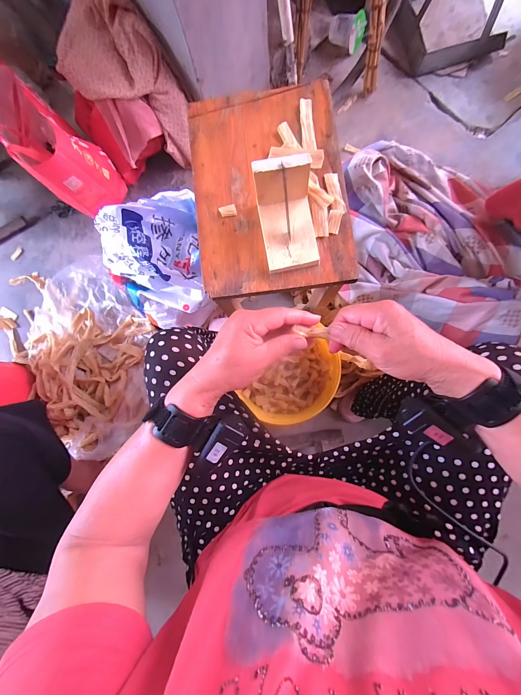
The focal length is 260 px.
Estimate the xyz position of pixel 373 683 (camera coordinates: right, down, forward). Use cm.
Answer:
(5.9, 17.4, 13.7)

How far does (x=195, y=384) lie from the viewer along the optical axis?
0.26 meters

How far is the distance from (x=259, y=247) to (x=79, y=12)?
74.6cm

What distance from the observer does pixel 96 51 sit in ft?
2.02

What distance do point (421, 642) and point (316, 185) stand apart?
0.49 meters

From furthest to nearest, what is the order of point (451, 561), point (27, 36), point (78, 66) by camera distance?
1. point (27, 36)
2. point (78, 66)
3. point (451, 561)

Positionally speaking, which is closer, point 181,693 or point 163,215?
point 181,693

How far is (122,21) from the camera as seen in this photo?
1.964 ft

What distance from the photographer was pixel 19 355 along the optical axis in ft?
2.76

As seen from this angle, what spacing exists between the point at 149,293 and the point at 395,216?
2.127 feet

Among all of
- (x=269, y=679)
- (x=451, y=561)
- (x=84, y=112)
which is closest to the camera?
(x=269, y=679)

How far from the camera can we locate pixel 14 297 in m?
0.87

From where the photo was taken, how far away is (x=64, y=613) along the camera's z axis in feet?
0.60

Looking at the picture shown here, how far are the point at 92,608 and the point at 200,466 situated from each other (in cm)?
17.2

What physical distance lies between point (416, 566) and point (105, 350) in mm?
861

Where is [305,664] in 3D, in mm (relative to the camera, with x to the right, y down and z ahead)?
(25, 176, 146)

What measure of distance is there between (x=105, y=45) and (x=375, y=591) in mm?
1079

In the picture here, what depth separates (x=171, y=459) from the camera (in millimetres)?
272

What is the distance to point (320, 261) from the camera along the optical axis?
40.2 centimetres

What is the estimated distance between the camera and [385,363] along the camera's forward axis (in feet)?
0.79

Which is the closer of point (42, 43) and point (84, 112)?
point (84, 112)

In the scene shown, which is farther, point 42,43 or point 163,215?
point 42,43

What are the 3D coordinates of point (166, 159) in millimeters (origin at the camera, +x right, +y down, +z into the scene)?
(-310, -621, 868)
